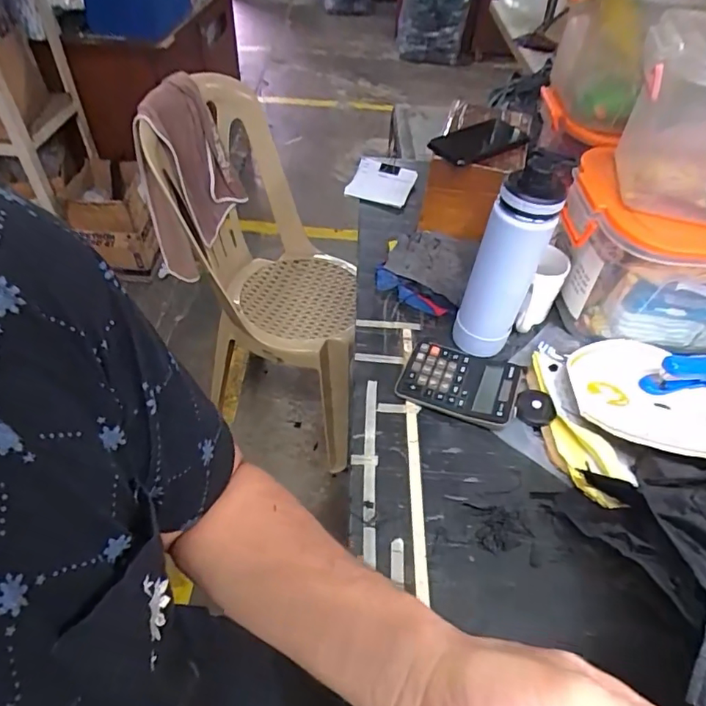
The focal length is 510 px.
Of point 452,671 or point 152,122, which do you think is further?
point 152,122

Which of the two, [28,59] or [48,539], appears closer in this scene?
[48,539]

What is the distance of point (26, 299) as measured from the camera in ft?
0.698

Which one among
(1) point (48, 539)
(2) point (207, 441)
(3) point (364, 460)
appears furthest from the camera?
(3) point (364, 460)

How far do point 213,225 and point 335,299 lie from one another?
0.346 meters

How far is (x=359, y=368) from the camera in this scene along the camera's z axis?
0.684m

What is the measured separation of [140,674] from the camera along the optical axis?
0.266 metres

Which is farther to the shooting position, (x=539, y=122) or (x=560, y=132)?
(x=539, y=122)

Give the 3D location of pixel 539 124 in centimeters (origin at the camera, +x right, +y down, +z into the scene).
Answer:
(35.7, -43.7, 97.5)

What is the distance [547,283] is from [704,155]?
0.954 ft

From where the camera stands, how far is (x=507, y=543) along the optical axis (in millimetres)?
534

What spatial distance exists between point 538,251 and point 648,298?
7.83 inches

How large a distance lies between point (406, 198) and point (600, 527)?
65.6 centimetres

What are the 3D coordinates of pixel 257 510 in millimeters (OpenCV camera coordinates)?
(-68, 113, 364)

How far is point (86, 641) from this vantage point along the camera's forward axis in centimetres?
22.8

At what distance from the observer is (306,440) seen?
1533 millimetres

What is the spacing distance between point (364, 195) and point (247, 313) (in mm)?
462

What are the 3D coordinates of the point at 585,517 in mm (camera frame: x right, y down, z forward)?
(246, 175, 540)

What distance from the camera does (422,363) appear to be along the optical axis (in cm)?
67.3

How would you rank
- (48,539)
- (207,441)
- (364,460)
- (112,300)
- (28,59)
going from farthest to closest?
(28,59)
(364,460)
(207,441)
(112,300)
(48,539)

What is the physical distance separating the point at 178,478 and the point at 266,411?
1.308 meters

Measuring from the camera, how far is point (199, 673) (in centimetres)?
34.0

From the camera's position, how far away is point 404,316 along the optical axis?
0.761m
